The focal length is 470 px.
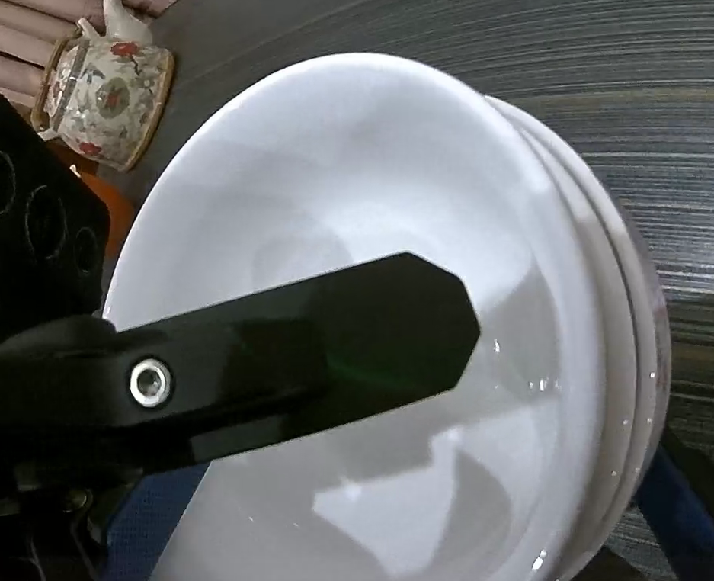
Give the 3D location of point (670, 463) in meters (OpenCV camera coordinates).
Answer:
(0.063, 0.037, 0.076)

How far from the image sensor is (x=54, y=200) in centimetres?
9.9

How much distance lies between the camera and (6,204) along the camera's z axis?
8.5 cm

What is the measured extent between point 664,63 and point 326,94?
110 mm

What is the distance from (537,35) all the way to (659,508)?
159mm

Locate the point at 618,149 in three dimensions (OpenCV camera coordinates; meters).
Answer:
(0.080, -0.043, 0.124)

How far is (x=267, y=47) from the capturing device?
280mm

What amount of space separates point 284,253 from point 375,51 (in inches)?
4.91

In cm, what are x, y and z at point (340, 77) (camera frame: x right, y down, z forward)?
(-0.4, -4.3, 8.9)

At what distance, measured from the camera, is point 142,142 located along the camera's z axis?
40.0 cm

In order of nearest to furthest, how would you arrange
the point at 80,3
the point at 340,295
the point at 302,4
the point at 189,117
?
the point at 340,295
the point at 302,4
the point at 189,117
the point at 80,3

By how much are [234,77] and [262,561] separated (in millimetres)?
300

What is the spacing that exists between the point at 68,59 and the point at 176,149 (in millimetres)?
163

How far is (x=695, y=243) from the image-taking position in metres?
0.106

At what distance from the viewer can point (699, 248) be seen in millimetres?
105

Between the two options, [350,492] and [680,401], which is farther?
[350,492]

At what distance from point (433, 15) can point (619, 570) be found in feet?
0.745

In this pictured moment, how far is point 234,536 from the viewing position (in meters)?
0.129

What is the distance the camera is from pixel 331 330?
0.063m

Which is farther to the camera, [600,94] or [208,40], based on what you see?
[208,40]

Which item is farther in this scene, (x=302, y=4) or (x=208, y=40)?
(x=208, y=40)

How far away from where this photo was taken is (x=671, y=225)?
11.1cm

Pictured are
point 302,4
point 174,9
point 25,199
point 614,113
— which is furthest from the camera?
point 174,9
